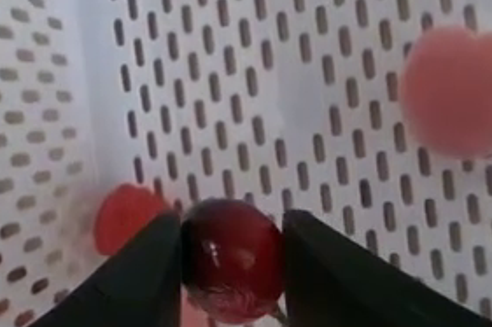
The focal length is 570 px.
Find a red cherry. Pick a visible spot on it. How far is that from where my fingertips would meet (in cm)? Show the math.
Where the fingertips would meet: pixel (240, 234), depth ≈ 10.9 cm
Red cherry: pixel (230, 235), depth ≈ 10.0 cm
Ahead = object depth - fingertip depth = 10.0 - 10.9 = -0.9 cm
Right of the fingertips ≈ -0.3 cm
Down from the fingertips ≈ -0.1 cm
Straight-line distance = √(ahead² + right² + down²) = √((-0.9)² + (-0.3)² + (-0.1)²) = 1.0 cm
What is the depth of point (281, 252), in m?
0.101
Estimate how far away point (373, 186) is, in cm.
16.0
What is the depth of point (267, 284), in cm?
10.1
